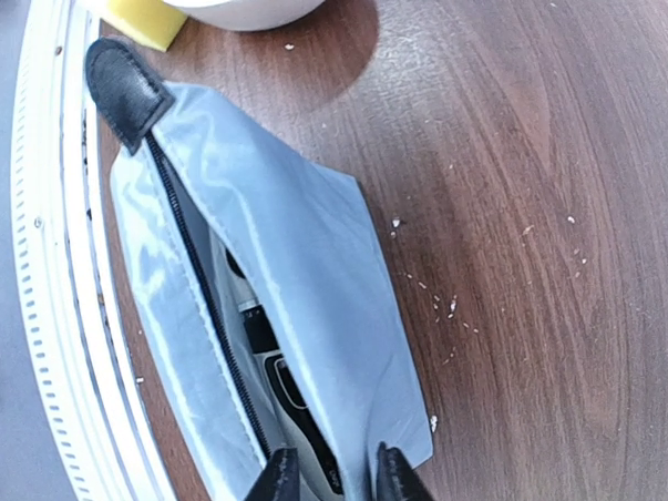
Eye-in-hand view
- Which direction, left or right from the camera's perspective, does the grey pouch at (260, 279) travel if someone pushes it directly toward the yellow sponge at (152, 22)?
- Left.
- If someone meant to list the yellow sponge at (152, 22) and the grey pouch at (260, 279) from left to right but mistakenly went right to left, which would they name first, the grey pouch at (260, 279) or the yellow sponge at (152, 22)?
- The grey pouch.
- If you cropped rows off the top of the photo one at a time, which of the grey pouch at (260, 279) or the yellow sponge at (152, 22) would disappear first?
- The yellow sponge.
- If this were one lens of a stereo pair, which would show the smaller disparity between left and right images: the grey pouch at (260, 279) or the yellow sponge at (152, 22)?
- The yellow sponge.
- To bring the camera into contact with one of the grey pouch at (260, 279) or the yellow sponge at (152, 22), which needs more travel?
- The yellow sponge.
